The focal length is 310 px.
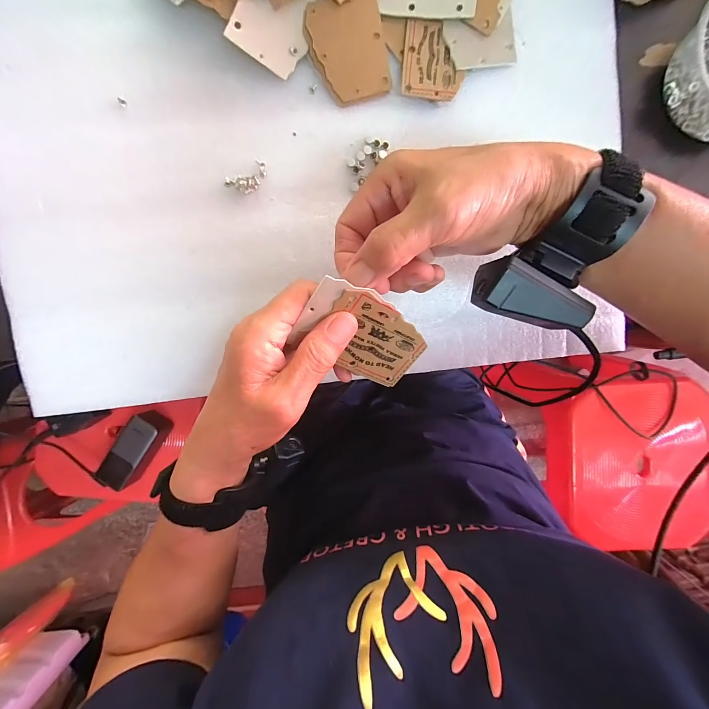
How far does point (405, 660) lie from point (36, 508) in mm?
1344

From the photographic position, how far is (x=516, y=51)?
0.804ft

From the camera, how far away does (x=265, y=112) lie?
254 millimetres

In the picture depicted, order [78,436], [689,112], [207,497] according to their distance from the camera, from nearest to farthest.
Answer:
1. [207,497]
2. [689,112]
3. [78,436]

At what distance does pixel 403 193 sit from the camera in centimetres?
16.9

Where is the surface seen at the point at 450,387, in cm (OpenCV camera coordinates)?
(12.5, 4.3, 40.1)

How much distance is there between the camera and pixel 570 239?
0.553 feet

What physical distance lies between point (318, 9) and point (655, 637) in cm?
43.1

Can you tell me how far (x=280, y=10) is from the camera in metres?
0.235

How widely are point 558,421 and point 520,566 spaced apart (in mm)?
496

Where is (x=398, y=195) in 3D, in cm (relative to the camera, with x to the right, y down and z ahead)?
(2.5, -8.8, 17.1)

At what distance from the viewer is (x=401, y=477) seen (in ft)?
0.927

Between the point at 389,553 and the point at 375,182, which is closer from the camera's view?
the point at 375,182

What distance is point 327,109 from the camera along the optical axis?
0.822ft

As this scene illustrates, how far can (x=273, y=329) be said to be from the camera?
169 millimetres

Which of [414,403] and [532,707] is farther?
[414,403]

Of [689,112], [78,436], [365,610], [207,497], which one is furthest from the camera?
[78,436]

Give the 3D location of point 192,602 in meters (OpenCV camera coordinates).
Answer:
(-0.124, 0.190, 0.235)

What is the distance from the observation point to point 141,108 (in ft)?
0.829

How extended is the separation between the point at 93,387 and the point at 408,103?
1.187 ft

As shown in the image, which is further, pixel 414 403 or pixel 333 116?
pixel 414 403

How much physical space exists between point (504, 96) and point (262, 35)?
7.74 inches

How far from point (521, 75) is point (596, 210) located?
7.07 inches
